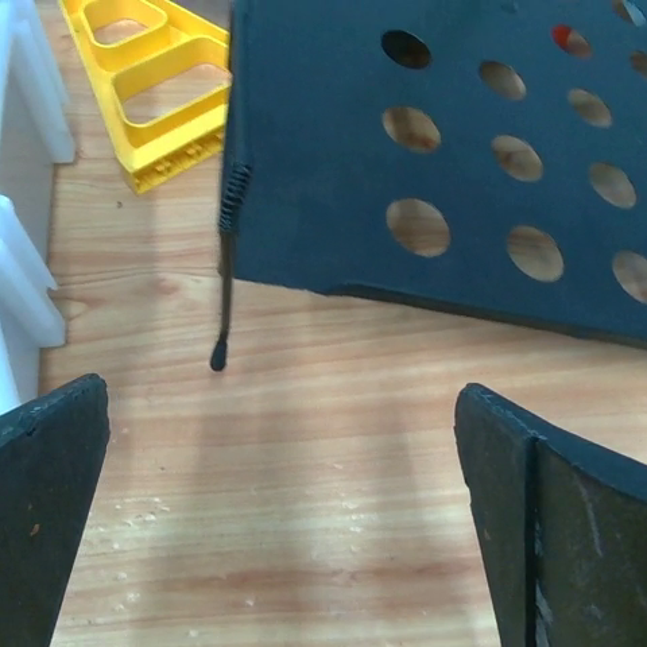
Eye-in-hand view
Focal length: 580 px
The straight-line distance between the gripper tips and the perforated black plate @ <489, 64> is 6.8 inches.
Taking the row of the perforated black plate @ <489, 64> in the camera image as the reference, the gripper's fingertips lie below it.
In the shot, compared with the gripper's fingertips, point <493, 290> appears higher.
